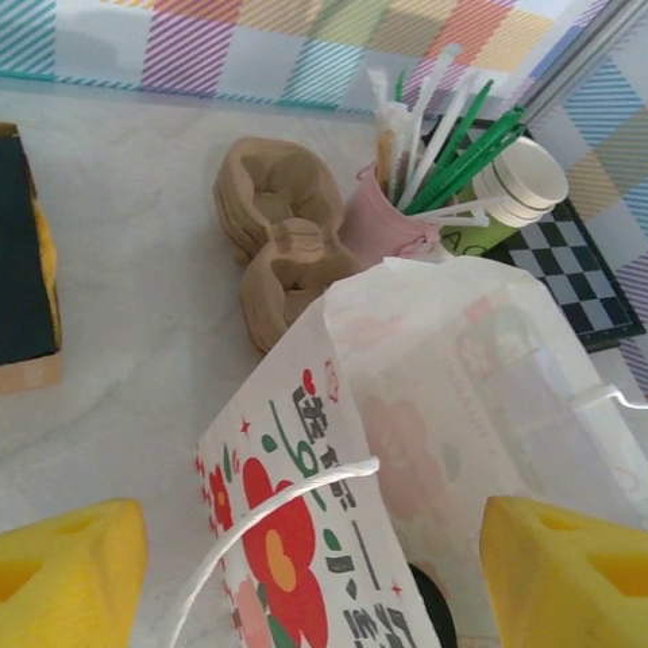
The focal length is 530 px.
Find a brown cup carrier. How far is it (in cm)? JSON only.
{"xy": [278, 201], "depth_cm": 51.5}
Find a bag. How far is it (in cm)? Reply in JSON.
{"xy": [446, 370], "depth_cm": 30.7}
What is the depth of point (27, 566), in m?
0.07
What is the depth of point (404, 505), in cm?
37.0
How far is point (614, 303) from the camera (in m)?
0.69
